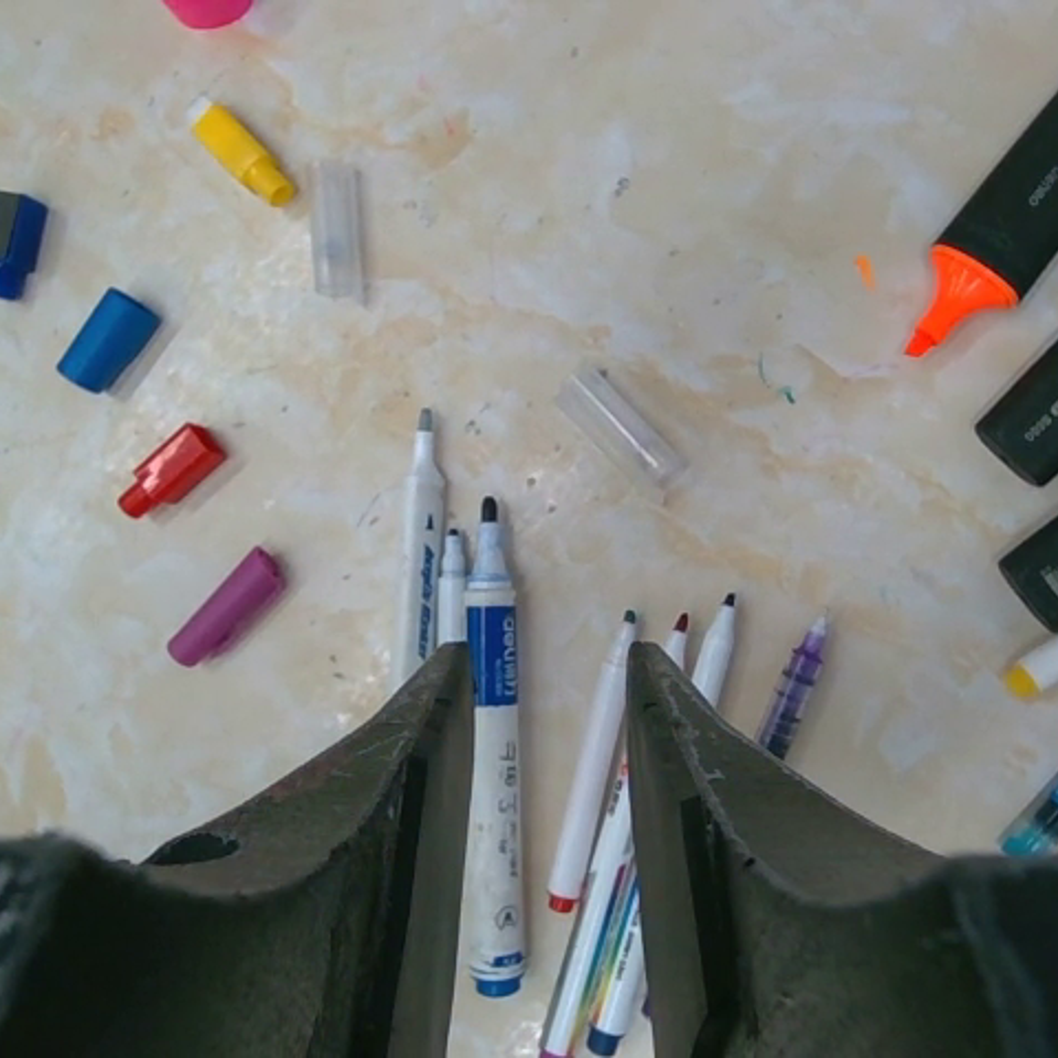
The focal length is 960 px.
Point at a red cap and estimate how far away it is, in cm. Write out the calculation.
Location: (188, 457)
Endpoints: (125, 513), (210, 437)
Apparent size = sqrt((210 - 125)^2 + (513 - 437)^2) = 114 px
Physical size: about 3.6 cm
Depth = focal length * physical size / apparent size = 960 * 3.6 / 114 = 30.3 cm
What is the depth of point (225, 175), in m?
0.301
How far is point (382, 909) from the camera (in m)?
0.072
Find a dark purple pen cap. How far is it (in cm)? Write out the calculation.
Location: (247, 594)
Endpoints: (183, 664), (274, 562)
Apparent size = sqrt((274 - 183)^2 + (664 - 562)^2) = 137 px
Physical size: about 4.2 cm
Depth = focal length * physical size / apparent size = 960 * 4.2 / 137 = 29.4 cm
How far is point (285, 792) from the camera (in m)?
0.089
